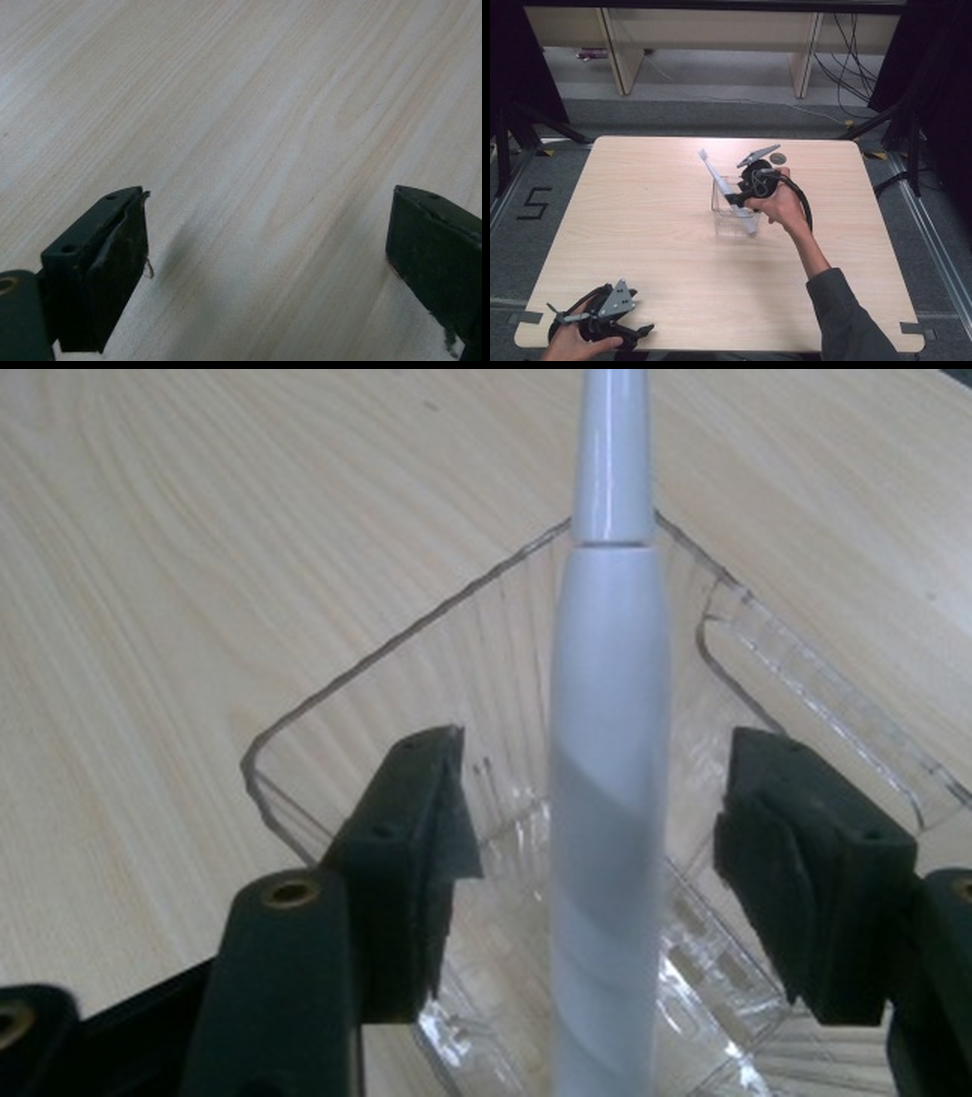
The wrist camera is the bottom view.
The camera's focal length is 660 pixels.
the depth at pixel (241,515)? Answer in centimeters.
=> ~29.8cm
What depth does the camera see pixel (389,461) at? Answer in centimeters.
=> ~30.5cm
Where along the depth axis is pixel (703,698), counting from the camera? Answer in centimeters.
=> ~14.1cm
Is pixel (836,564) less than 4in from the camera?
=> no
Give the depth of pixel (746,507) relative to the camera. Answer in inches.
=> ~10.9in
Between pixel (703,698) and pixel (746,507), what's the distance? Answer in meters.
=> ~0.175m
